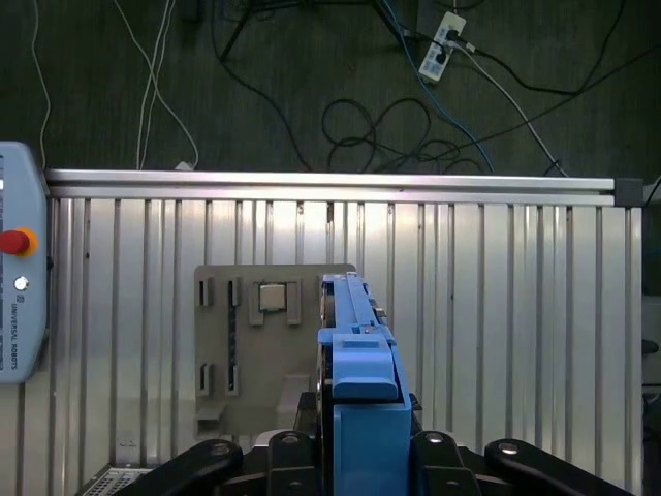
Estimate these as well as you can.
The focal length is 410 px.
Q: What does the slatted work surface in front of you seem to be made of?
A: It seems to be made of metal, probably aluminium.
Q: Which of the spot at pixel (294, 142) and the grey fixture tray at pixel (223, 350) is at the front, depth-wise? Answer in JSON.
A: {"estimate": "grey fixture tray at pixel (223, 350)"}
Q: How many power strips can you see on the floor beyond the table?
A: Just one.
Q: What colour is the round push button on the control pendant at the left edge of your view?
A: The round push button is red.
